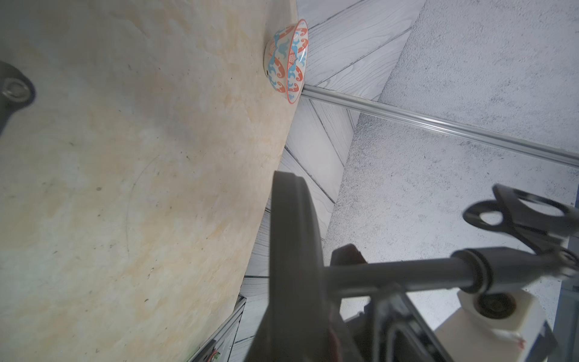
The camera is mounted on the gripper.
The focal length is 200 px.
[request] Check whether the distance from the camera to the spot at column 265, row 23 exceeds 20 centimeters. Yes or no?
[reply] Yes
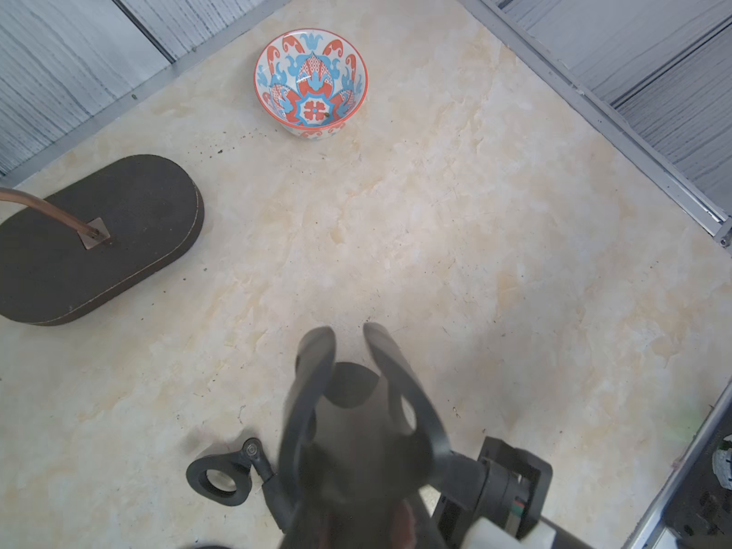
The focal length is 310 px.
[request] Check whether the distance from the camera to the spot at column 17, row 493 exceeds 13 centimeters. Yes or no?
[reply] Yes
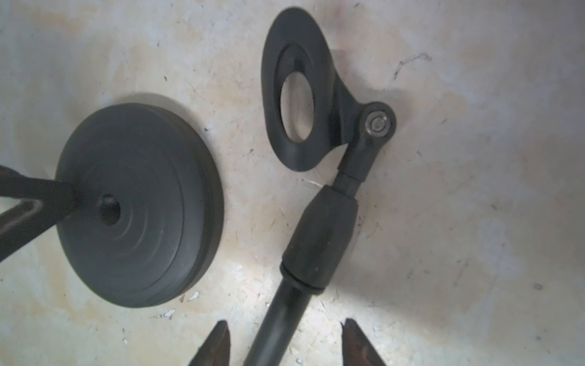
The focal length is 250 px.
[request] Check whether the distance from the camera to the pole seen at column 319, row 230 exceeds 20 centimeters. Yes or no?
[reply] No
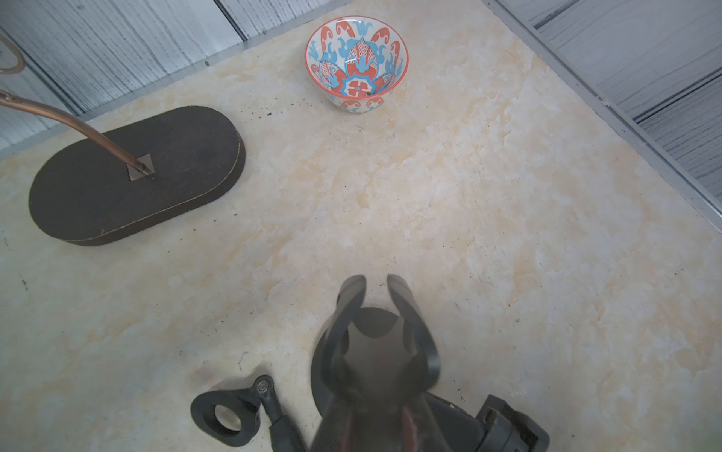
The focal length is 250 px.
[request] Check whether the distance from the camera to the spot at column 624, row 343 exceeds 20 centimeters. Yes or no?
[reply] Yes
